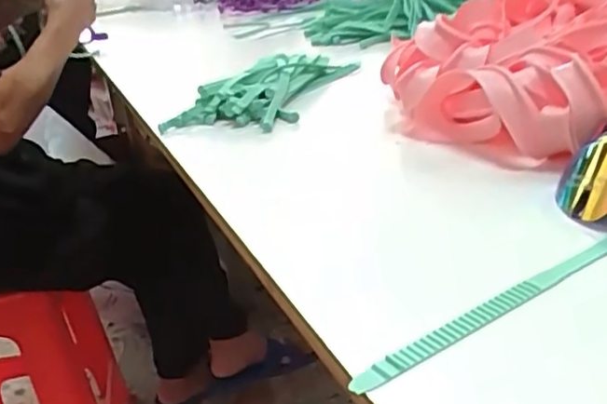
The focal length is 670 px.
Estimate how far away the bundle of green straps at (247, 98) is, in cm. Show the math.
Endpoints: (159, 132), (358, 63)
Actual span ≈ 25.1 cm
Span in pixels = √((358 - 159)² + (132 - 63)²) = 211 px
Distance = focal length · actual span / span in pixels = 670 · 25.1 / 211 = 79.7 cm
